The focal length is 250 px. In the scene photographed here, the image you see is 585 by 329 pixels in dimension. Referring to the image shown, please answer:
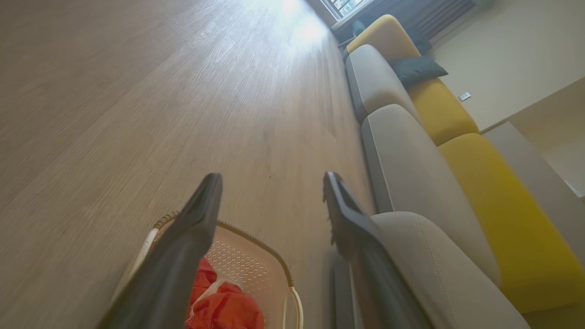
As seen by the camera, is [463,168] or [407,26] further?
[407,26]

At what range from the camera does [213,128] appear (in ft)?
2.587

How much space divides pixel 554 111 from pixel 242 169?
2.535 meters

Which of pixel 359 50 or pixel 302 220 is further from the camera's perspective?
pixel 359 50

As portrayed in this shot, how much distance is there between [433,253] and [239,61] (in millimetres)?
1020

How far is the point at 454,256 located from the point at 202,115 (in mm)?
821

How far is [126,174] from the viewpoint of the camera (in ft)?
1.717

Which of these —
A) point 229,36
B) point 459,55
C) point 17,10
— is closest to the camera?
point 17,10

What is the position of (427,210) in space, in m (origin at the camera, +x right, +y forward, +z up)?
(0.587, 1.145, -0.200)

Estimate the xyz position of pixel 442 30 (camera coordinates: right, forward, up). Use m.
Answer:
(1.889, 3.137, 1.691)

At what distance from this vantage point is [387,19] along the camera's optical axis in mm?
2520

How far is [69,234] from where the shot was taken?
1.331 ft

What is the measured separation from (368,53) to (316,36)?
1.745 feet

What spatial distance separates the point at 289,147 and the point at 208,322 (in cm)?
72.8

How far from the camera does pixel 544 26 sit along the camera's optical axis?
2176 mm

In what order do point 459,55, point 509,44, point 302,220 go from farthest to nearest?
1. point 459,55
2. point 509,44
3. point 302,220

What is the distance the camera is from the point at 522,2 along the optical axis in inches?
97.79

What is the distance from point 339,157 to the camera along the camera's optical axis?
4.613ft

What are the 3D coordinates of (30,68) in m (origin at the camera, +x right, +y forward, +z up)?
(-0.544, 0.468, 0.199)

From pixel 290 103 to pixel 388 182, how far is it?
66.8 centimetres

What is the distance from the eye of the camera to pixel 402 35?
252.8 centimetres

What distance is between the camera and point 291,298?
1.659 feet

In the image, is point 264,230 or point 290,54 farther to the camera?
point 290,54
